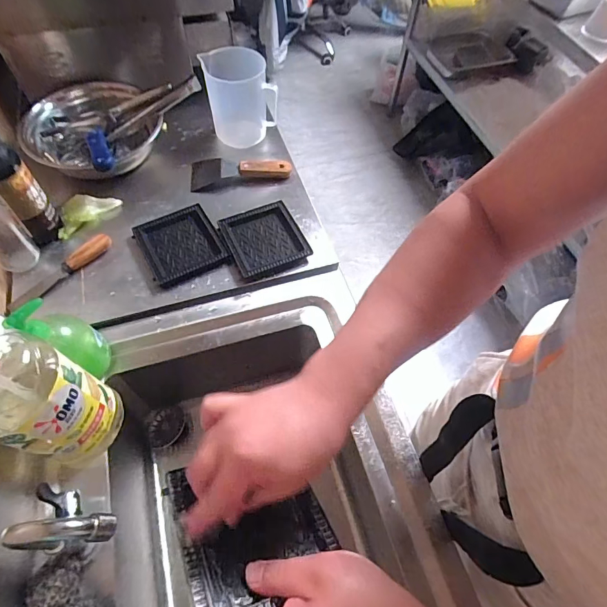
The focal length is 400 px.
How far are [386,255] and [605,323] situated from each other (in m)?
1.657

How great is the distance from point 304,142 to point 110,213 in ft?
6.046

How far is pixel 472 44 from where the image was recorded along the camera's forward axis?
1754 mm

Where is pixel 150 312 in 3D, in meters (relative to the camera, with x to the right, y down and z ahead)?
(-0.243, 0.014, 0.639)

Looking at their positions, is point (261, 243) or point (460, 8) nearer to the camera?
point (261, 243)

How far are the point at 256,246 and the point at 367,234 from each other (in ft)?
4.298

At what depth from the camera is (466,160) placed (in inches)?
74.75

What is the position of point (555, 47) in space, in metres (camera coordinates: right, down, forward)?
(1.060, -1.074, 1.695)

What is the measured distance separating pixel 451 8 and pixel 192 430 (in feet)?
7.377

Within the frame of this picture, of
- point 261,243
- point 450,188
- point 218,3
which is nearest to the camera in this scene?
point 261,243

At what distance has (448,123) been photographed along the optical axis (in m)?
2.040

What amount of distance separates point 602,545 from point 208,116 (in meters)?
0.955

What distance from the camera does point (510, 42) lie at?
1.749 meters

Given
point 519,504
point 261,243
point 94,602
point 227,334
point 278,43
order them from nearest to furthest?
point 519,504, point 94,602, point 227,334, point 261,243, point 278,43

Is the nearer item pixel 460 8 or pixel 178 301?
pixel 178 301

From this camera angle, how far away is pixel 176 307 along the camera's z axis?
0.652 metres

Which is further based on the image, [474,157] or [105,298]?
[474,157]

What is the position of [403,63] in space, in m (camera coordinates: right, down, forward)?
(0.602, -1.452, 2.435)

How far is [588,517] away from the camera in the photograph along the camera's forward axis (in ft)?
0.831

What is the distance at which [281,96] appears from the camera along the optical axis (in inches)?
95.99

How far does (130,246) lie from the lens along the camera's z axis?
693 mm

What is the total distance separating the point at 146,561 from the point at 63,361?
35.4 cm

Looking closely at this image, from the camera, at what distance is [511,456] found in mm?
317
